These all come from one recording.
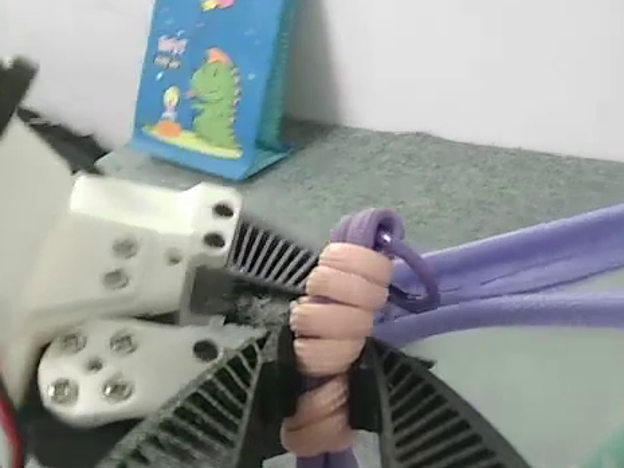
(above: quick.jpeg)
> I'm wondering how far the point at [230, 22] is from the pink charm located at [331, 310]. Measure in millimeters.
591 mm.
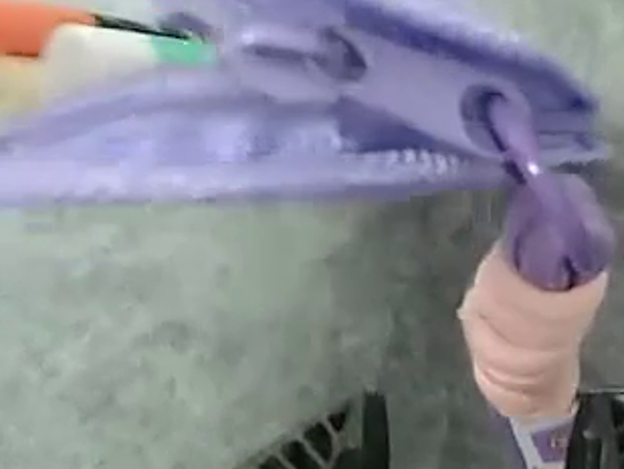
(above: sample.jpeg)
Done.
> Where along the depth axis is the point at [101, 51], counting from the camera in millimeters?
164 mm.
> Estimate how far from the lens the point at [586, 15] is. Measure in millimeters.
292 mm.
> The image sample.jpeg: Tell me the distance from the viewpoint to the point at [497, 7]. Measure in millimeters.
305 mm.
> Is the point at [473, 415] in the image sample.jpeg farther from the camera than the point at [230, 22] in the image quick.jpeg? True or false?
False.
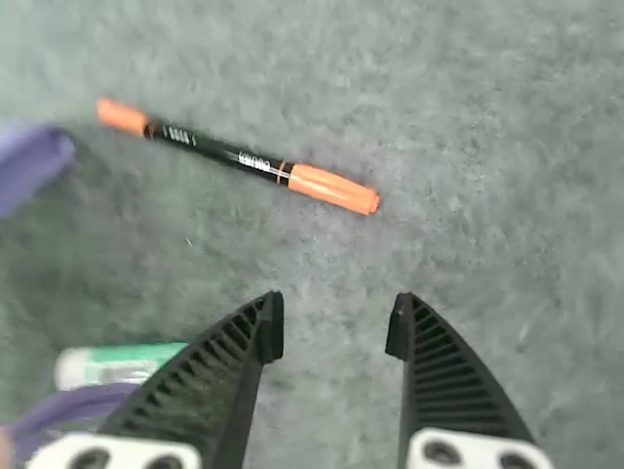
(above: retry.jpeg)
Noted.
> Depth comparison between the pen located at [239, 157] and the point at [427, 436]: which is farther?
The pen located at [239, 157].
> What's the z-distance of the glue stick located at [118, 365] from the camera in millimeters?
180 mm.
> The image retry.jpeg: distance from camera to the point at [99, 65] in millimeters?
227 mm.
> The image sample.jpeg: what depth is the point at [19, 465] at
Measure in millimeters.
264 mm.
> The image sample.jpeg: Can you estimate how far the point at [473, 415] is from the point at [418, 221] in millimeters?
64 mm.
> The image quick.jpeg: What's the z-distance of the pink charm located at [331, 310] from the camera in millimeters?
119 mm.
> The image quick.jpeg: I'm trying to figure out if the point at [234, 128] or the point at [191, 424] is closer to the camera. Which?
The point at [191, 424].
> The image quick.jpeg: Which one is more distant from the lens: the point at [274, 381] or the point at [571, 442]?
The point at [571, 442].
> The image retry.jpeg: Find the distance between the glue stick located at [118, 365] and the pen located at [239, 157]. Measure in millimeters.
103 mm.
